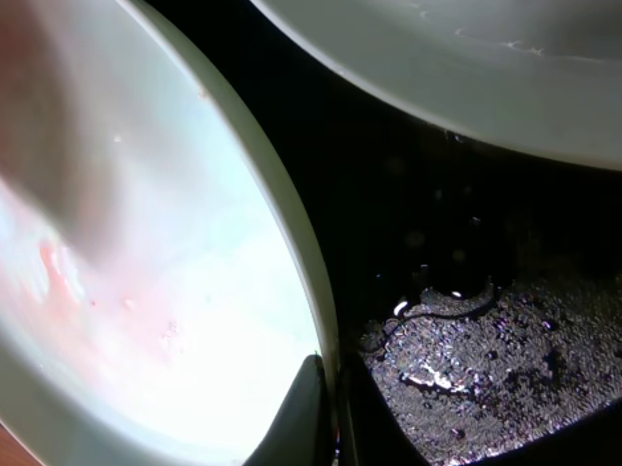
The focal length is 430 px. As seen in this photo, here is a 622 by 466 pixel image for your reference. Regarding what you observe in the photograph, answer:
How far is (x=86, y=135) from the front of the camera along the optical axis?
0.124 meters

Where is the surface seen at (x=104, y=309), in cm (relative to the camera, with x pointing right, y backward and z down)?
(-6.9, -14.5, 2.5)

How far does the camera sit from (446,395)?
107mm

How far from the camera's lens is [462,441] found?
0.110m

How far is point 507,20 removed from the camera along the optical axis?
73 mm

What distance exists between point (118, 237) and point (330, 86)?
0.081m

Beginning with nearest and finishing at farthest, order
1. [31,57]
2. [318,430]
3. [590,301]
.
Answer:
[318,430]
[590,301]
[31,57]

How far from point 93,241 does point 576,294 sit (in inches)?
5.26

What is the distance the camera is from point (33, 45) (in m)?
0.119

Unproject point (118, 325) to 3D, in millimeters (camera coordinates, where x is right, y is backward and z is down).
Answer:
(-64, -144, 31)

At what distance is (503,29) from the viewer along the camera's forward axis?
0.242 ft

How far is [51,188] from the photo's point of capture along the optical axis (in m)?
0.139

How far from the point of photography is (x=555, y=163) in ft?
0.263

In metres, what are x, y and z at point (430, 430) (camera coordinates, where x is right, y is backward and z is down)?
(0.032, -0.113, 0.053)

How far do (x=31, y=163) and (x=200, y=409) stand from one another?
96mm

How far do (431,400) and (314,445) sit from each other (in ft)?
0.195

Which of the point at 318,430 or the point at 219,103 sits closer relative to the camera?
the point at 318,430

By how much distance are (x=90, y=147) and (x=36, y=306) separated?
0.073 m

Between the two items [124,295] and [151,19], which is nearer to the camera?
[151,19]

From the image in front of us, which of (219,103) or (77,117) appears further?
(77,117)

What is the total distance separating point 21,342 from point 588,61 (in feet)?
0.654

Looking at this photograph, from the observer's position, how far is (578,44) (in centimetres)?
7.1

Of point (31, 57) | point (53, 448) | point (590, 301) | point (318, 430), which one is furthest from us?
point (53, 448)
